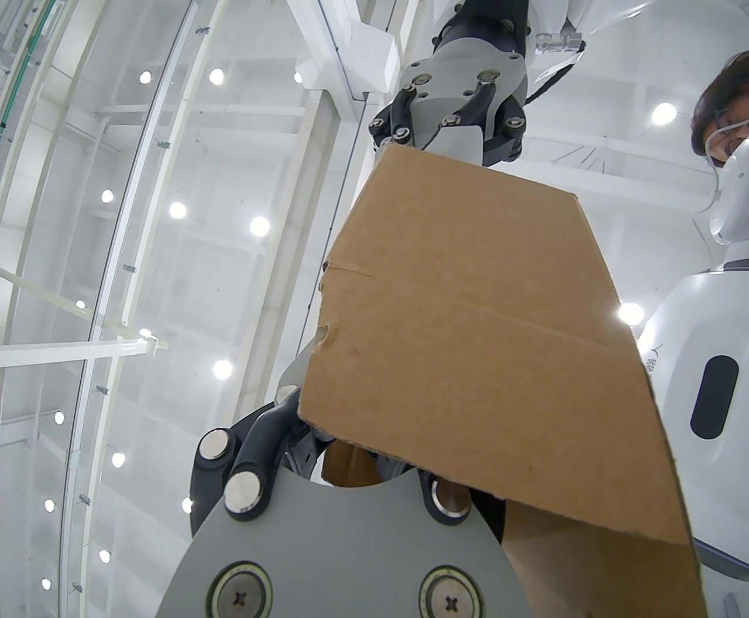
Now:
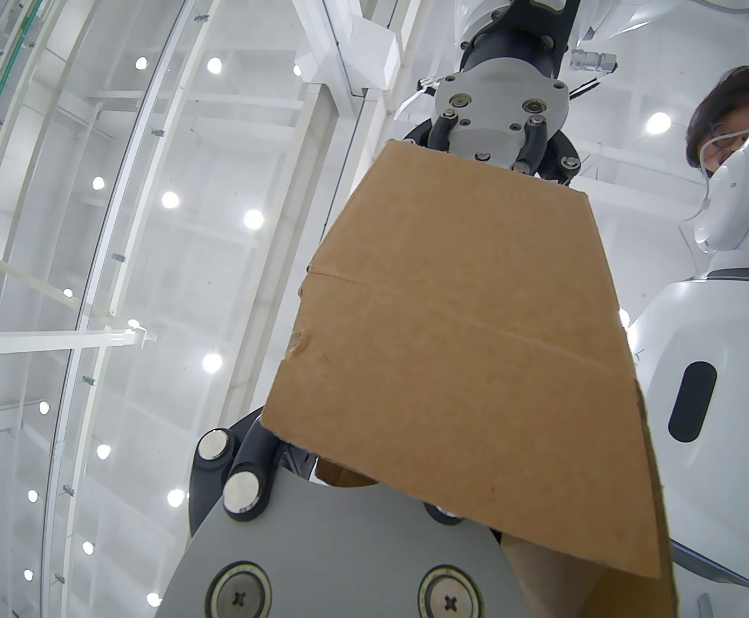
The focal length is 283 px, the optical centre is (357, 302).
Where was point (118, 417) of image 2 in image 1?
[132, 425]
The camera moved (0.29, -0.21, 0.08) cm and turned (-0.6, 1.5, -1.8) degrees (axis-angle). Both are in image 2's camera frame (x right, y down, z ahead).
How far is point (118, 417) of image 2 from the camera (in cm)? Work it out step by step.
Same point in image 1: (132, 425)
Lens distortion: small
With the camera's turn undone = (132, 425) rotated by (0.6, -1.5, 1.8) degrees = (117, 417)
Parallax in x = 117 - 118 = -1 px, too small to triangulate
Depth: about 375.1 cm
